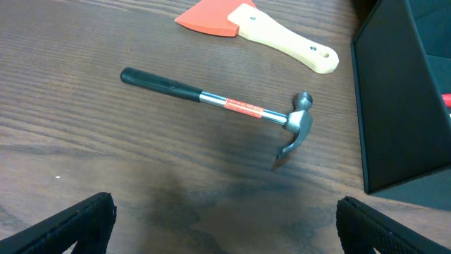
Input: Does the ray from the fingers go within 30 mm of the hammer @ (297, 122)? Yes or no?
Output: No.
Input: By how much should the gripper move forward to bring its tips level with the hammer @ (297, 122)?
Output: Approximately 10.7 cm.
